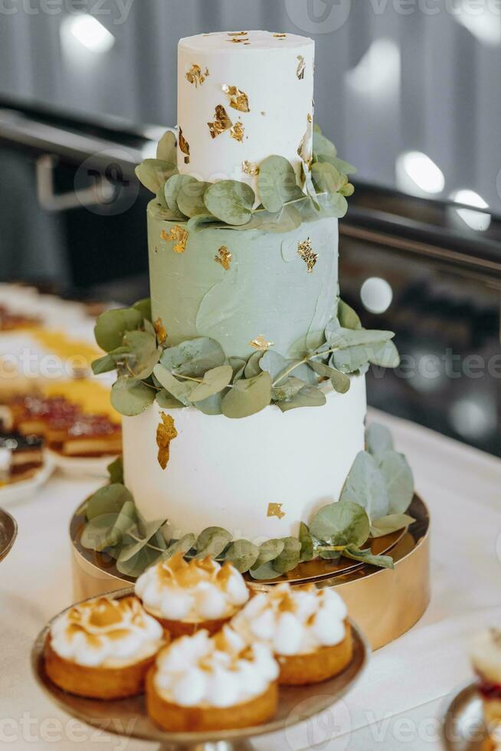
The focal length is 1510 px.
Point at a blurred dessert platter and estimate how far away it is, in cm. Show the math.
Pixel: (199, 646)
Endpoints: (43, 650), (358, 639)
Apparent size = sqrt((358 - 43)^2 + (650 - 639)^2) = 315 px
Real size: about 20.8 cm
Distance from the camera = focal length * real size / apparent size = 1510 * 20.8 / 315 = 99.7 cm
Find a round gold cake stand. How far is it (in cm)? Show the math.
Pixel: (352, 581)
Endpoints: (73, 565), (428, 584)
Apparent size = sqrt((428 - 73)^2 + (584 - 565)^2) = 356 px
Real size: about 29.3 cm
Distance from the camera = focal length * real size / apparent size = 1510 * 29.3 / 356 = 124.3 cm
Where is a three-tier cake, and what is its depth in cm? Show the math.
Pixel: (248, 319)
Endpoints: (237, 31), (263, 564)
Apparent size = sqrt((263 - 237)^2 + (564 - 31)^2) = 534 px
Real size: about 42.7 cm
Distance from the camera = focal length * real size / apparent size = 1510 * 42.7 / 534 = 120.7 cm
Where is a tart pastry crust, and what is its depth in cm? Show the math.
Pixel: (207, 714)
Endpoints: (148, 710), (275, 711)
Apparent size = sqrt((275 - 148)^2 + (711 - 710)^2) = 127 px
Real size: about 8.0 cm
Distance from the camera = focal length * real size / apparent size = 1510 * 8.0 / 127 = 95.1 cm
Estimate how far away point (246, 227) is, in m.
1.167
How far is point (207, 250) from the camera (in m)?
1.187
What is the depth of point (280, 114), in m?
1.170
